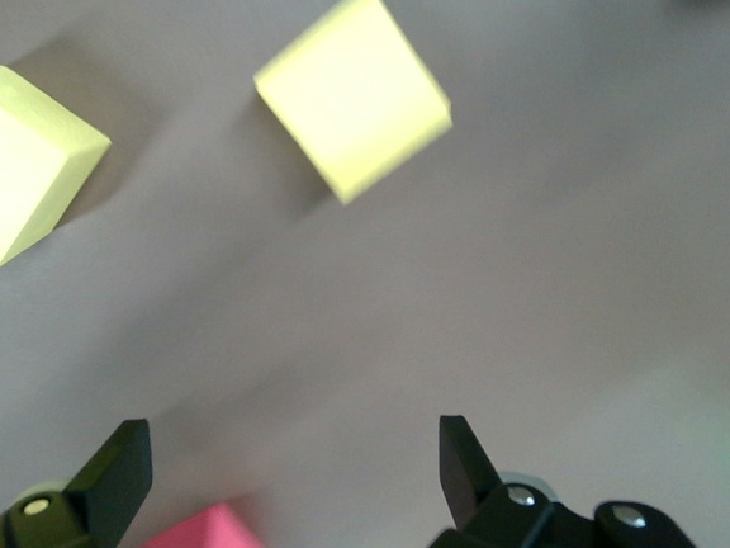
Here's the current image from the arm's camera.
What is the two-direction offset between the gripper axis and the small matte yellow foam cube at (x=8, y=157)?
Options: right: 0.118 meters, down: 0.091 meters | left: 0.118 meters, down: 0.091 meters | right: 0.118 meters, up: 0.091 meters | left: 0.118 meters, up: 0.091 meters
left: 0.118 meters, up: 0.091 meters
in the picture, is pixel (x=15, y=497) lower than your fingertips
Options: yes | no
yes
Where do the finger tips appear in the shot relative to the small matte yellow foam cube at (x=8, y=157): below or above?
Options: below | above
below
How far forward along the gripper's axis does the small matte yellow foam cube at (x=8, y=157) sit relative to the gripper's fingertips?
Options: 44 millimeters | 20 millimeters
44 millimeters
